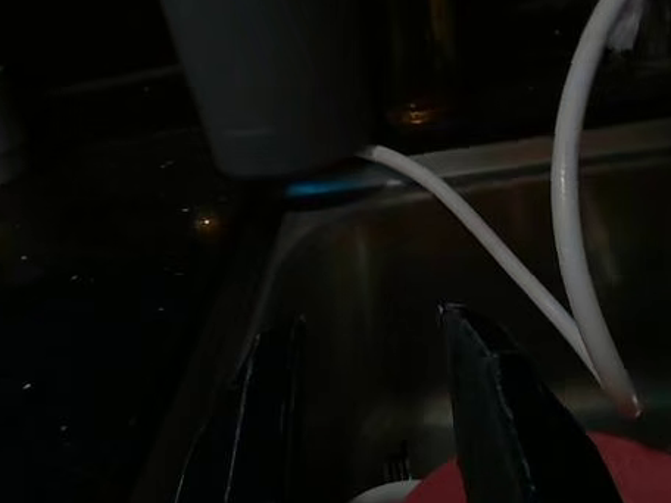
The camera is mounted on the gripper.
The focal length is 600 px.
Comparing how far the surface at <502, 480> and the surface at <405, 428> are from the camera, the nearer is the surface at <502, 480>.
Seen from the camera, the surface at <405, 397> lies at a depth of 0.40 metres.
Looking through the camera, the surface at <124, 150> is about 0.47 metres away.
From the lens, the surface at <367, 462> is about 0.38 metres away.
